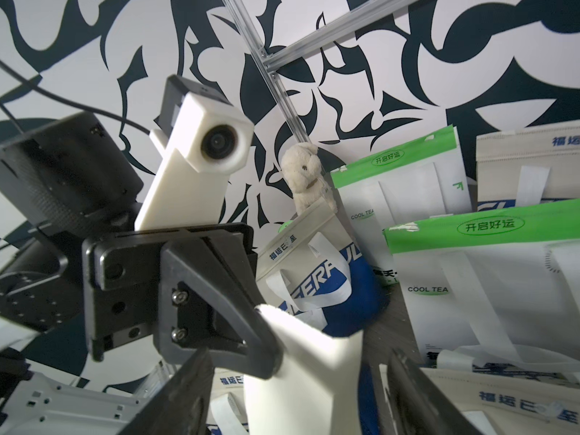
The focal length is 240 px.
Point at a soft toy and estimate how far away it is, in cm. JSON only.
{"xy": [301, 165], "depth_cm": 66.9}
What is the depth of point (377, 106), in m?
0.636
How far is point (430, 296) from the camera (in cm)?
29.0
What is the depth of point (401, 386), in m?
0.077
